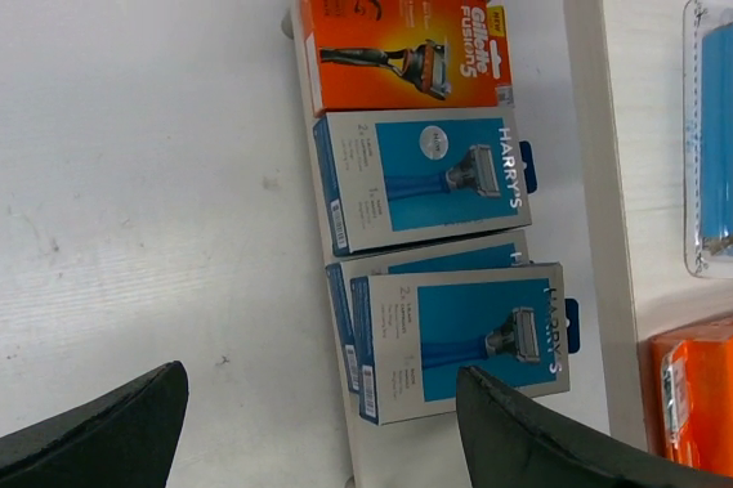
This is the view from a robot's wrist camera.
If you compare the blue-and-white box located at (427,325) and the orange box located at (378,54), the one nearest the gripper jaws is the blue-and-white box.
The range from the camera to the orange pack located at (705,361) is 15.8 centimetres.
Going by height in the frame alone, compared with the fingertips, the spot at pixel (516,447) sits lower.
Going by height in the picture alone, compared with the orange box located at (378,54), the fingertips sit lower.
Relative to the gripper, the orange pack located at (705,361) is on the right.
